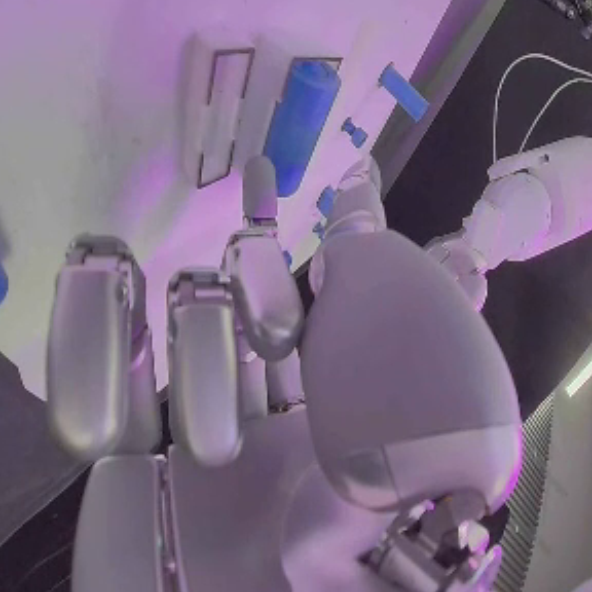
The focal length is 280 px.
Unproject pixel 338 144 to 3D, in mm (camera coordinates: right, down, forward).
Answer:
(37, -106, 226)

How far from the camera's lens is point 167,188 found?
119mm

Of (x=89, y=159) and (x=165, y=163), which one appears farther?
(x=165, y=163)

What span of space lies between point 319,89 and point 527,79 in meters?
0.66

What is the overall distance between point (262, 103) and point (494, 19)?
65.6 cm

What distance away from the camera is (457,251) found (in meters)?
0.32

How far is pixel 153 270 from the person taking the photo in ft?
0.50

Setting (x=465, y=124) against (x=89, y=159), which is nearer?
(x=89, y=159)

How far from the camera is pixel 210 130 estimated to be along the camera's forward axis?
0.335ft

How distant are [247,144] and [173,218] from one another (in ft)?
0.17

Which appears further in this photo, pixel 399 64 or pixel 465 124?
pixel 465 124

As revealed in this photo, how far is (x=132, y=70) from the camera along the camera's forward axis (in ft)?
0.23

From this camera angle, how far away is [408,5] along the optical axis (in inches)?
5.78

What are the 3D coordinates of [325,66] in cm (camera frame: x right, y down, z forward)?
(1.3, -8.4, 10.9)

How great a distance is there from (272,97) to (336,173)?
173 mm

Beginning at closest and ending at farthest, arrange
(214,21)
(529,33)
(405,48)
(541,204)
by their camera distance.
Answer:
(214,21)
(405,48)
(541,204)
(529,33)

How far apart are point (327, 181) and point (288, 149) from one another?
0.499 ft

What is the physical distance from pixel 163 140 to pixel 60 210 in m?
0.05

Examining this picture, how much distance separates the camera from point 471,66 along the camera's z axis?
0.46 meters

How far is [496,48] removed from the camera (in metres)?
0.41

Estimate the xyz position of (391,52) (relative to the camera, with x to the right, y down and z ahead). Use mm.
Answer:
(77, -156, 179)

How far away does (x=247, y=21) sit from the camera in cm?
8.5

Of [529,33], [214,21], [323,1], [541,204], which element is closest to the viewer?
[214,21]
